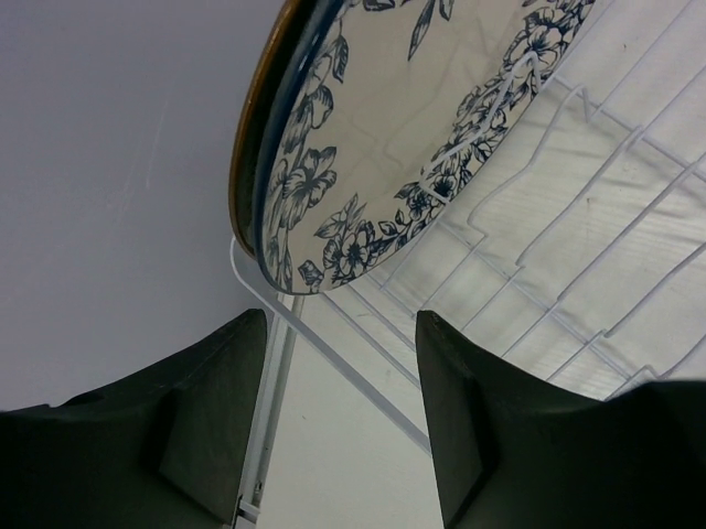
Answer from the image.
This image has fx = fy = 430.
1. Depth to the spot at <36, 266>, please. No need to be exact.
about 0.20 meters
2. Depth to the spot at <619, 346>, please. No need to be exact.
about 0.27 meters
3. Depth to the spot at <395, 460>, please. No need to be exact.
about 0.34 meters
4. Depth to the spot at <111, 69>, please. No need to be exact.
about 0.20 meters
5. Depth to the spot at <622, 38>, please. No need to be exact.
about 0.25 meters
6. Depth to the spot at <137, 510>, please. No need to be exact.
about 0.07 meters
